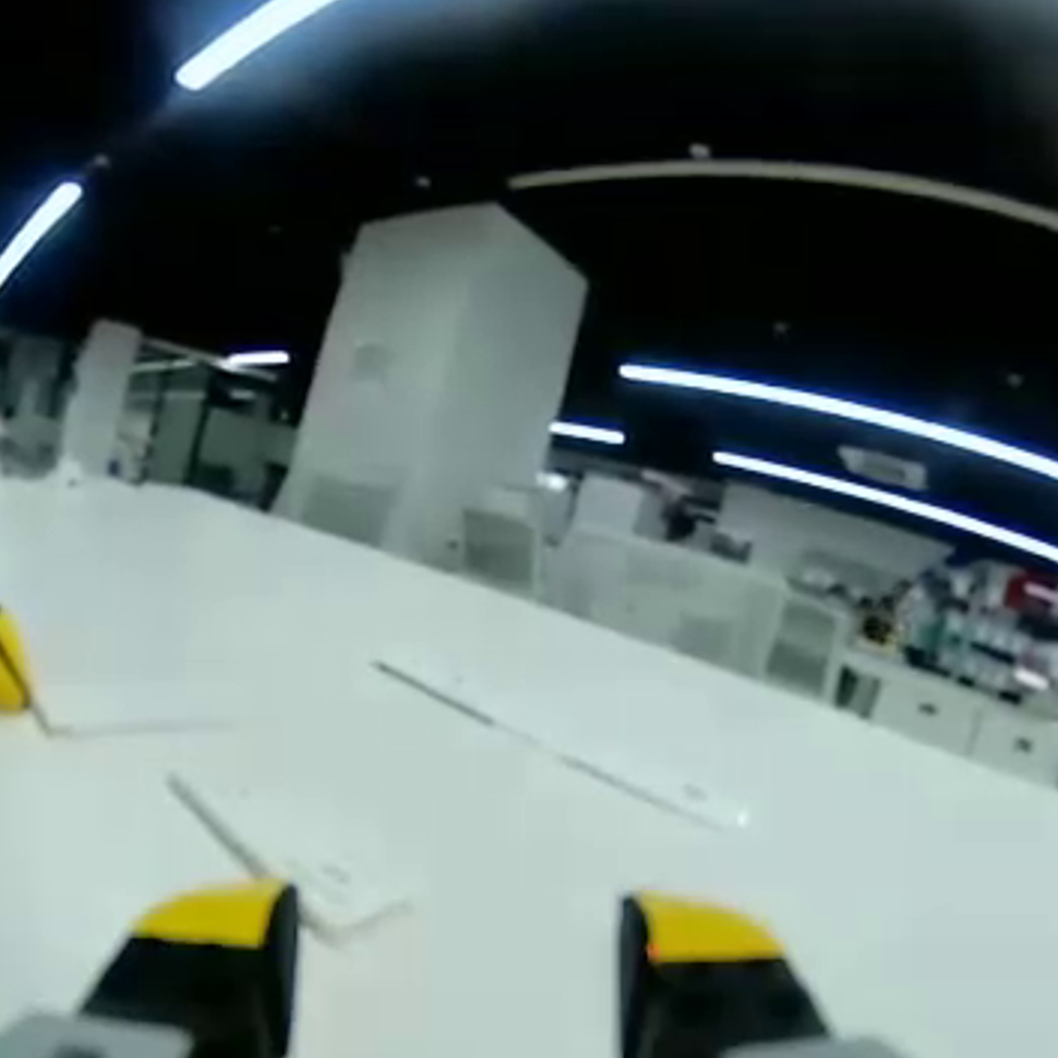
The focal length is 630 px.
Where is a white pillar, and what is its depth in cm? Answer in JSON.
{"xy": [457, 316], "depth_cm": 292.8}
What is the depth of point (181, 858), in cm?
17.8
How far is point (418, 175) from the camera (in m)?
2.829
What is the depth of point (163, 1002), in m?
0.062
